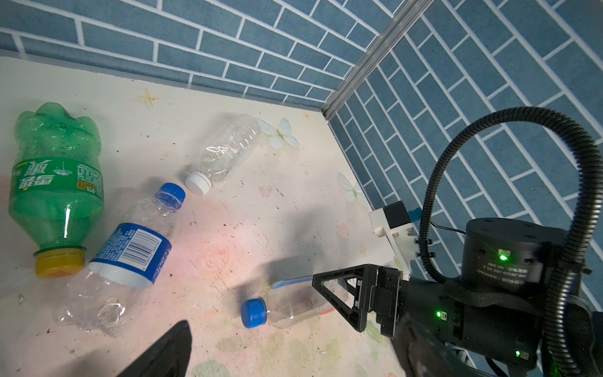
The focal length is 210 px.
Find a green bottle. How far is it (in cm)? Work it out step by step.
Position in the image: (55, 203)
Edge pixels: (50, 277), (63, 108)
Size in the image = √((63 - 50)² + (277 - 108)²) = 169 px
Actual size ≈ 16.0 cm
Distance from the camera = focal length · actual size / size in the image = 210 · 16.0 / 169 = 19.9 cm
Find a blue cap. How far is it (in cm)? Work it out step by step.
Position in the image: (254, 307)
Edge pixels: (241, 315), (266, 310)
Size in the image = √((266 - 241)² + (315 - 310)²) = 25 px
Actual size ≈ 3.2 cm
Distance from the camera = focal length · actual size / size in the image = 210 · 3.2 / 25 = 26.9 cm
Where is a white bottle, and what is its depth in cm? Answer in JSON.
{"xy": [105, 291], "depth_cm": 20.0}
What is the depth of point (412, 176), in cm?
56.0
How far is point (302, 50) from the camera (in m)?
0.479
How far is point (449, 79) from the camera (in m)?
0.471
